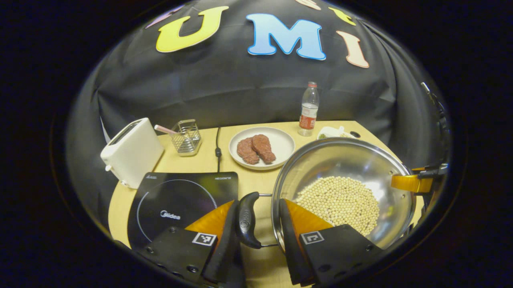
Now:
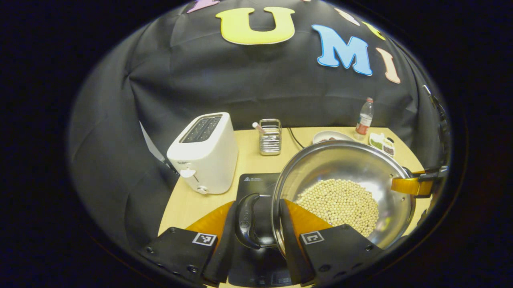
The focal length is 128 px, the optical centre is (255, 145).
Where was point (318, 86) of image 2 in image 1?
[247, 79]
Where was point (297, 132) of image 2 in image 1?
[225, 131]
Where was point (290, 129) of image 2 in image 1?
[219, 129]
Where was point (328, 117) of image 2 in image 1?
[266, 112]
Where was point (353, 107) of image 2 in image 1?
[300, 99]
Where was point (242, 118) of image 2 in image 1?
[175, 120]
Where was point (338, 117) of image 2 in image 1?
[280, 111]
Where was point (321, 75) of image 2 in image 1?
[254, 66]
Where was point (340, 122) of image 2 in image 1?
[283, 116]
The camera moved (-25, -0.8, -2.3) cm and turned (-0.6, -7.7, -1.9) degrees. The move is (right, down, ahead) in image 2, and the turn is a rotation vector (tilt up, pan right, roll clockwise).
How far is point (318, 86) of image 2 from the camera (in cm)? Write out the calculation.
Same point in image 1: (247, 79)
Lens distortion: too large to triangulate
Depth by eye ≈ 48.7 cm
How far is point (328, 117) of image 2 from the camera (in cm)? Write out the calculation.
Same point in image 1: (266, 112)
Lens distortion: too large to triangulate
Depth by eye ≈ 58.7 cm
